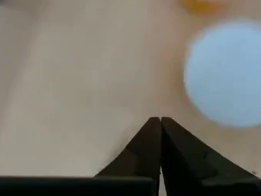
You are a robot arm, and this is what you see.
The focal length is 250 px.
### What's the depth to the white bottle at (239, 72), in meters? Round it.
0.10 meters.

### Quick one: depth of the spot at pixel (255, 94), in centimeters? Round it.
10 centimeters.

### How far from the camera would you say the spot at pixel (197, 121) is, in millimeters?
172 millimeters.

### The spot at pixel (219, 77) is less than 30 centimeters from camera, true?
Yes.

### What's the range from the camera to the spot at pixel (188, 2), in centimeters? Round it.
16 centimeters.

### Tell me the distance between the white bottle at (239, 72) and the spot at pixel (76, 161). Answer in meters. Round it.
0.13 meters.

